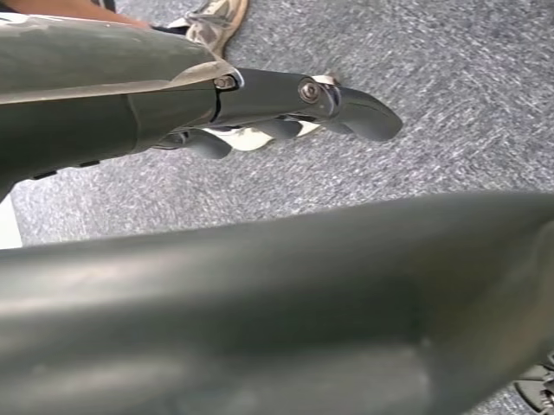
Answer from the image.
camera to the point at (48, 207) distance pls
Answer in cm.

The camera is 114.9 cm from the point at (48, 207).

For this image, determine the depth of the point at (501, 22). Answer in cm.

Somewhere near 46.9 cm.

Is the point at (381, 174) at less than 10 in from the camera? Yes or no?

No

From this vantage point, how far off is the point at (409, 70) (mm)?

Maybe 534 mm.

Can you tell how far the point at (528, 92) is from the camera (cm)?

It's 47.2 cm away.

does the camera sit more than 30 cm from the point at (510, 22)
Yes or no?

Yes

